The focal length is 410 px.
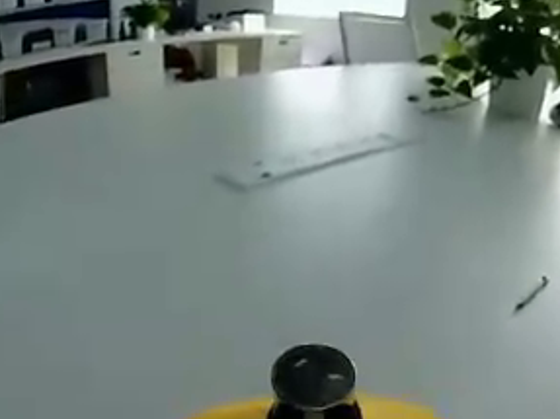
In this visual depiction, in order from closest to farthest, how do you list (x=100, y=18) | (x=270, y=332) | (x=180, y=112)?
(x=270, y=332) < (x=180, y=112) < (x=100, y=18)

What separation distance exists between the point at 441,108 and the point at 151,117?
0.557 metres

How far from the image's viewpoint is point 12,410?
173 mm

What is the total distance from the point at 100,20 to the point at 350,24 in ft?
12.869

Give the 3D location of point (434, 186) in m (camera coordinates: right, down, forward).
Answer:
(0.170, -0.027, 0.436)

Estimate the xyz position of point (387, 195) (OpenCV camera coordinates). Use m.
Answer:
(0.109, -0.014, 0.412)

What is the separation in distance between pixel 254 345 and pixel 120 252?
0.149 meters

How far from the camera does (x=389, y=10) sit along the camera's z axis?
2982 millimetres

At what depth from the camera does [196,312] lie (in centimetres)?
25.6

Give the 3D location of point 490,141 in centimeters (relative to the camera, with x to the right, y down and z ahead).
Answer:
(33.7, -11.2, 59.9)

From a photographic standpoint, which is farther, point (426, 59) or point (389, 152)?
point (426, 59)

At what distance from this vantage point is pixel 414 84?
1.012 meters

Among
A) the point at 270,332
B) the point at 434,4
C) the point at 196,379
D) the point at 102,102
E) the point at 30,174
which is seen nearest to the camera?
the point at 196,379

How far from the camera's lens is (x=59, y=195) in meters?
0.406

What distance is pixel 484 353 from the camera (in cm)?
21.7

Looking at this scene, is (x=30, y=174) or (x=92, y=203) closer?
(x=92, y=203)

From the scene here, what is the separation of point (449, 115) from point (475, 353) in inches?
24.34

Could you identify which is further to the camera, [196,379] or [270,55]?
[270,55]

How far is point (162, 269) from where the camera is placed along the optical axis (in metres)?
0.296

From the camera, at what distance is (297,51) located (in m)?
3.123

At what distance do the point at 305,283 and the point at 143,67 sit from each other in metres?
2.644

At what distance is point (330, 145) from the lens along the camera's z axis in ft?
1.794

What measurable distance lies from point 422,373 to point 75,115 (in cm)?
75.0
